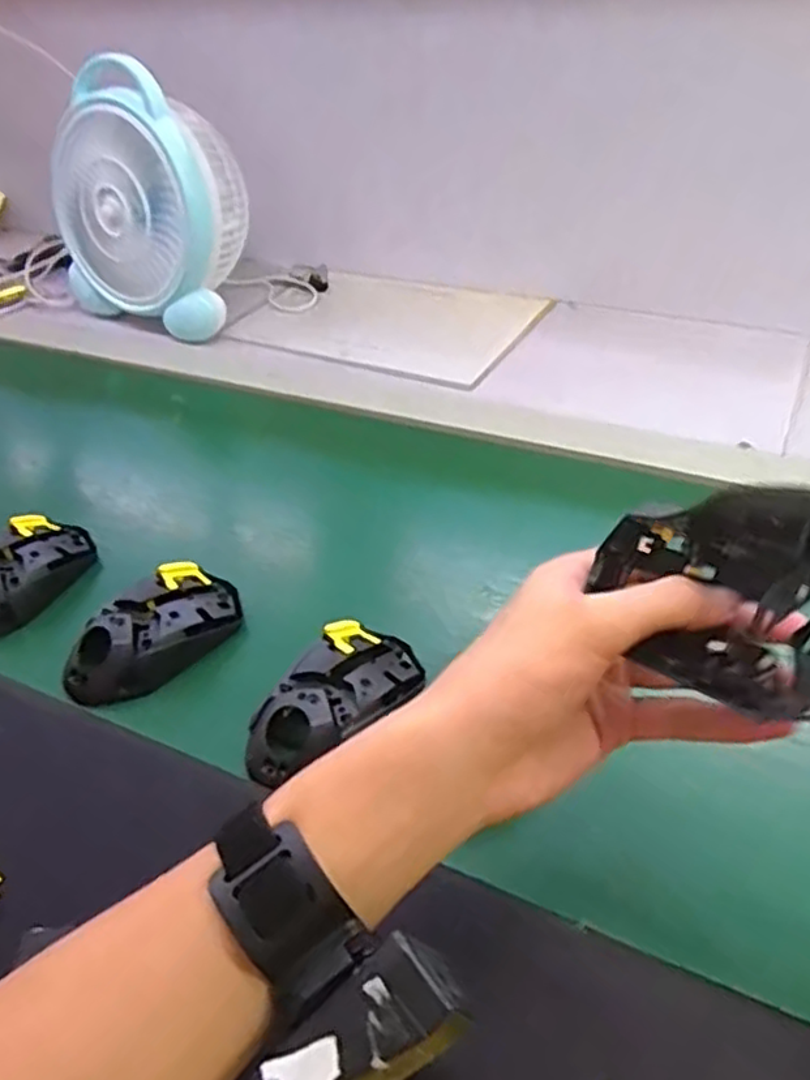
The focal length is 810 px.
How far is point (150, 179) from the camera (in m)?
0.792
